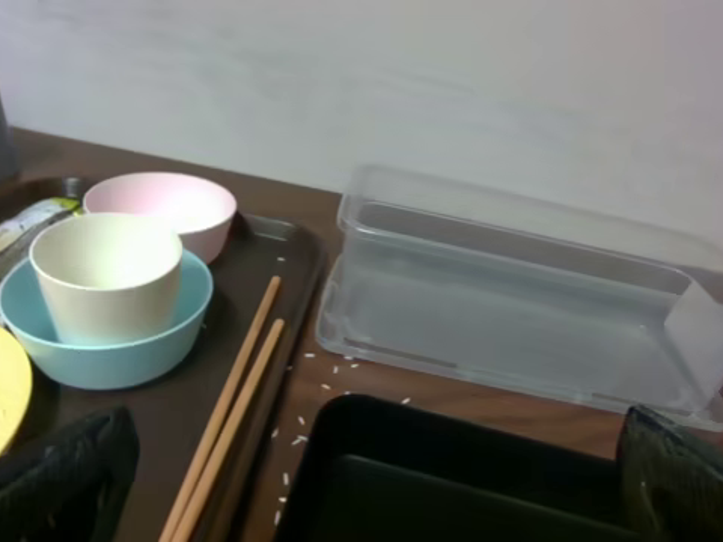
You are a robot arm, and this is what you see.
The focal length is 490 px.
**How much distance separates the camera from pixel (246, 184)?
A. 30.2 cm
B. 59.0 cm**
B. 59.0 cm

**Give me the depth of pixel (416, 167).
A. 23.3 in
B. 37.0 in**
A. 23.3 in

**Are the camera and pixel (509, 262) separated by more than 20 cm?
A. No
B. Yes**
B. Yes

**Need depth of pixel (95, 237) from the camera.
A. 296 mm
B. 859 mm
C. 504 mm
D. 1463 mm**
A. 296 mm

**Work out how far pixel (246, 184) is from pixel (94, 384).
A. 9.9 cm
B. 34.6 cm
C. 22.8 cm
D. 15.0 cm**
B. 34.6 cm

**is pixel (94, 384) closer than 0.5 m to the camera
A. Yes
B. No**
A. Yes

